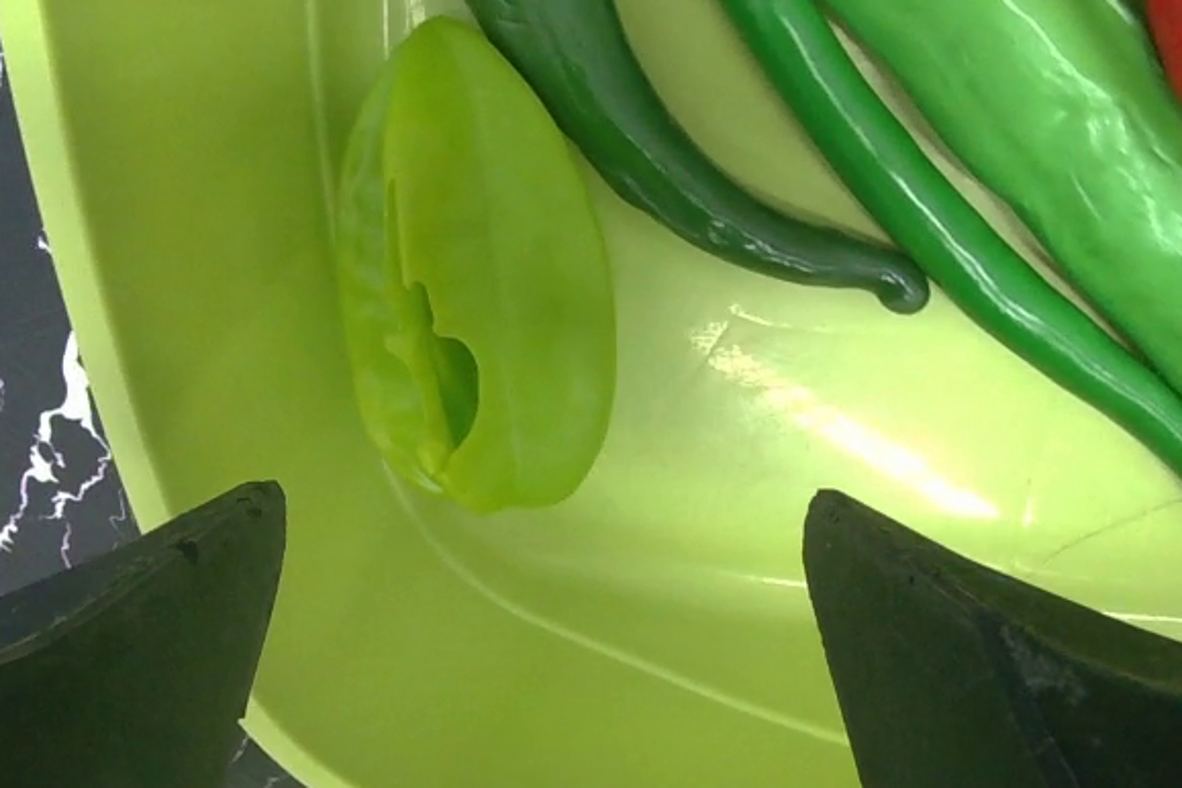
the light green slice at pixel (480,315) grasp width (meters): 0.054
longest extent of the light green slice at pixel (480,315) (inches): 3.8
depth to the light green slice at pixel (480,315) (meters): 0.166
